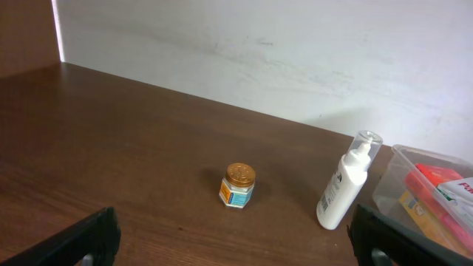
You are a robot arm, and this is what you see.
The TCP must translate sideways to align with the white bottle, by 13.5 cm to the right.
The distance from the fingertips to the small gold-lidded jar is 22.0 cm.
Depth-wise, along the approach, the white bottle lies in front of the fingers by 16.6 cm.
